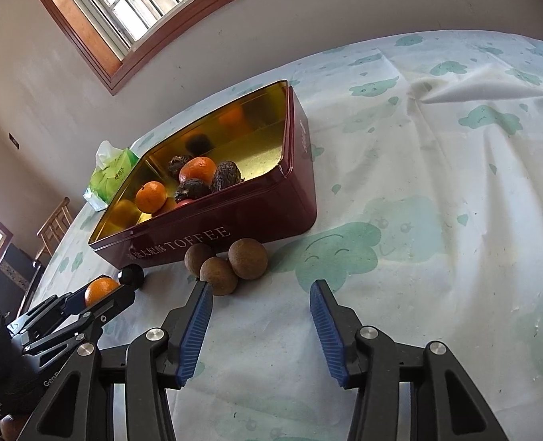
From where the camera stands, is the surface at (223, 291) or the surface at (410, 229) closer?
the surface at (410, 229)
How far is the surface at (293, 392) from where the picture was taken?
~9.7cm
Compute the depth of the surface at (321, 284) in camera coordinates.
~11.1cm
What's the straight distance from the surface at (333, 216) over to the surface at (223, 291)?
~8.5cm
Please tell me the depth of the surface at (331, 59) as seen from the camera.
~38.8cm
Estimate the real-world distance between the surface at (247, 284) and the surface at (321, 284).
~5.7cm
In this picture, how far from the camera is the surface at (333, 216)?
~15.6cm
